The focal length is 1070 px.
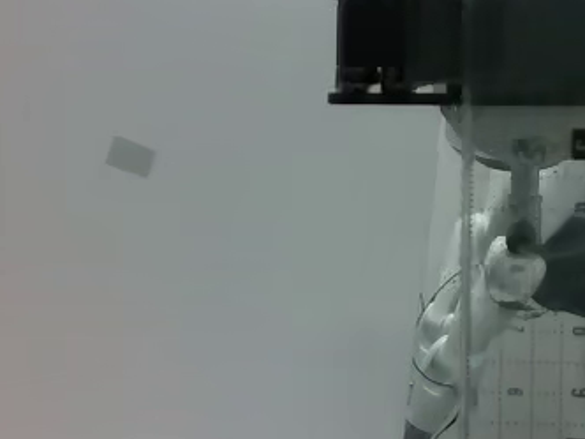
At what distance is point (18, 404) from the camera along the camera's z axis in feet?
2.388

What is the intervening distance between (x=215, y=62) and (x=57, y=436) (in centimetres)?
27.4

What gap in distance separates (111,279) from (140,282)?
0.019 meters

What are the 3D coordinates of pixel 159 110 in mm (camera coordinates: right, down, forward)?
(-87, -72, 703)

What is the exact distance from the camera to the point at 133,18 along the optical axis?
696mm

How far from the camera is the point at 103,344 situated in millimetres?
722

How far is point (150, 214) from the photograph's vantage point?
2.333 ft

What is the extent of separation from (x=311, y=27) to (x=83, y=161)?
173 millimetres

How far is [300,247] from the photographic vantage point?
0.712m

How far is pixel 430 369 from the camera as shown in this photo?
1850 mm

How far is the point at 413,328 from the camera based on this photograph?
28.13 inches

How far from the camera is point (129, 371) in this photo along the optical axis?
72.4cm

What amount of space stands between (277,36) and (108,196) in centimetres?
15.4

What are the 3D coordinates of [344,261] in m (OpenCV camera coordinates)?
(0.034, 0.028, 0.712)

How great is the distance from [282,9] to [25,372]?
11.72 inches

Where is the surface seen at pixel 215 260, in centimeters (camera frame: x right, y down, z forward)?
(-5.1, 2.7, 71.4)

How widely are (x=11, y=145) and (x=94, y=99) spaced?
0.063 meters

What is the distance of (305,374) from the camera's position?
0.720 m
